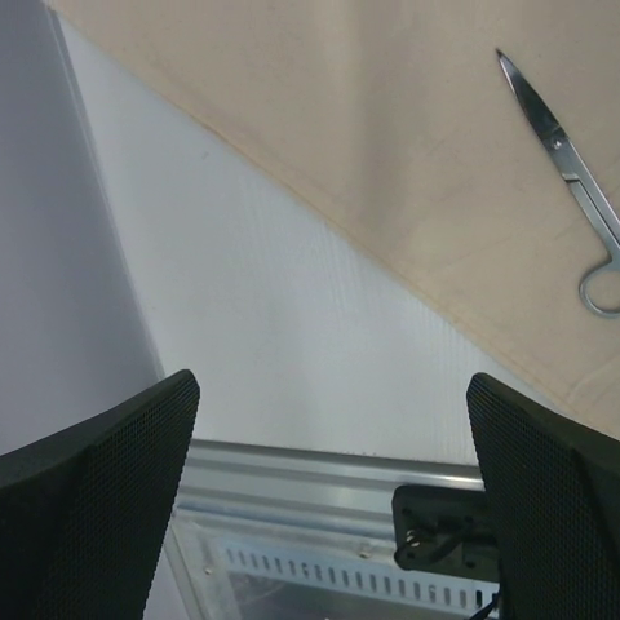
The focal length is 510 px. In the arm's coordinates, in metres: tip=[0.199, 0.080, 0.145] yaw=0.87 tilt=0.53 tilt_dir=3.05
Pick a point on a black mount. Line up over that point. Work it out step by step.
Black mount: at (443, 523)
Where the gripper would land: (413, 254)
Gap right in the picture ≈ 0.034 m
Gap up in the picture ≈ -0.187 m
Picture right, in the arm's axes = (cos(yaw), sin(yaw)) = (cos(0.87), sin(0.87)) = (0.645, 0.764)
Picture up, in the arm's axes = (-sin(yaw), cos(yaw)) = (-0.764, 0.645)
Move = gap right * picture right + gap up * picture up = 0.034 * (0.645, 0.764) + (-0.187) * (-0.764, 0.645) = (0.165, -0.095) m
New position = tip + move = (0.199, 0.080) + (0.165, -0.095) = (0.364, -0.015) m
Distance to move = sqrt(0.165^2 + (-0.095)^2) = 0.190 m
Lined up already (within 0.02 m)? 0.190 >= 0.02, so no
